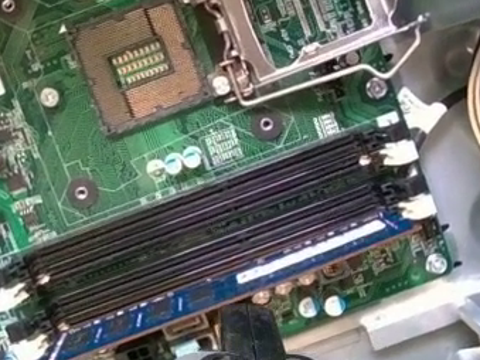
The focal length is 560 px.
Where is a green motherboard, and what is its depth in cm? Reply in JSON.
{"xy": [38, 108], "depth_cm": 21.3}
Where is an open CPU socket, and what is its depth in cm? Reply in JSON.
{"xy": [138, 65], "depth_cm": 21.0}
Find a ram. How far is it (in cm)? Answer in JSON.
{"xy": [228, 285], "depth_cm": 19.3}
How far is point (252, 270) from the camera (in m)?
0.195
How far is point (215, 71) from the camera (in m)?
0.210
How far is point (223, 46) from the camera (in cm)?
20.9
